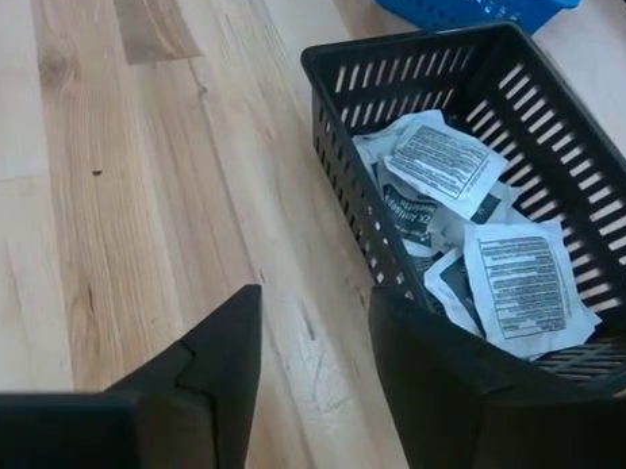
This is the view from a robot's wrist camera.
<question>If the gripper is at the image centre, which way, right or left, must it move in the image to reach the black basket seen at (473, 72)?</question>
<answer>right</answer>
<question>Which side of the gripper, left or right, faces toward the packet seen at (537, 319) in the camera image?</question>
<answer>right</answer>
